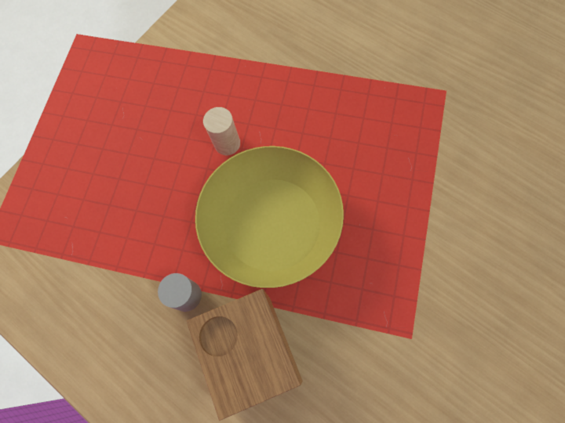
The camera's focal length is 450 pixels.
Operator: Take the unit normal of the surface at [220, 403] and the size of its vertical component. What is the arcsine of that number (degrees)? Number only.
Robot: 90
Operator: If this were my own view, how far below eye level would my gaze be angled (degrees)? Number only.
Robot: 72
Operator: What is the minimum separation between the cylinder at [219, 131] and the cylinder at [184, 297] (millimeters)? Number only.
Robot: 141
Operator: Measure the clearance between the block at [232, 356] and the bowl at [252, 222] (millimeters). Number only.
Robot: 4
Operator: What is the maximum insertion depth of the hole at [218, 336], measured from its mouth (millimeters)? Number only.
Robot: 7
